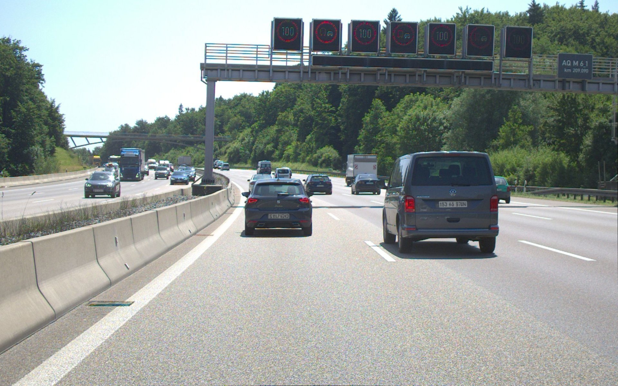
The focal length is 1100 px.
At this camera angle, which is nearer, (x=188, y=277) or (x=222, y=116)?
(x=188, y=277)

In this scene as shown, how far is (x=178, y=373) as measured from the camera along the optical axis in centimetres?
857

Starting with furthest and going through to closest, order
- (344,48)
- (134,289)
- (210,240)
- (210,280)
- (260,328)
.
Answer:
(344,48) → (210,240) → (210,280) → (134,289) → (260,328)

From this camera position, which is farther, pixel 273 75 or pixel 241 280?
pixel 273 75

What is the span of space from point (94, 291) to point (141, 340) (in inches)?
130

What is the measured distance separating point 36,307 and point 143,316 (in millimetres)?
1476

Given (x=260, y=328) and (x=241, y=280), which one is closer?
(x=260, y=328)

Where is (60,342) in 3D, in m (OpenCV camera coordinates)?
(-2.21, 1.37, 9.89)

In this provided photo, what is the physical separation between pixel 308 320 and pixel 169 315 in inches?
62.9

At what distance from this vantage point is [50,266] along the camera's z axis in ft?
38.6

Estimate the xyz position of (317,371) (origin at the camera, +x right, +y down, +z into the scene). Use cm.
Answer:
(8, 142, 865)

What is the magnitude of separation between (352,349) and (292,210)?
16142mm

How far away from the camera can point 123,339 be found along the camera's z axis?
10166mm

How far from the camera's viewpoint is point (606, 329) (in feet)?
35.9

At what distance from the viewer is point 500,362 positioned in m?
8.99

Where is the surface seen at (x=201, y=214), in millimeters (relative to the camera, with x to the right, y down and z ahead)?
(-2759, 672, 28963)

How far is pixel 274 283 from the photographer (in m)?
15.4

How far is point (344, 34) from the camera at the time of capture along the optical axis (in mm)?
54009

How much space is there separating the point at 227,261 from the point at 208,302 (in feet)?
20.3

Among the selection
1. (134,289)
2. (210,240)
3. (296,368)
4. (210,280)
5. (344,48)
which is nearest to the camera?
(296,368)

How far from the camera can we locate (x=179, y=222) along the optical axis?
2380cm

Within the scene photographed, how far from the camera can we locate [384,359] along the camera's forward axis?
921cm

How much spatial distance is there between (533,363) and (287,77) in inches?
1820
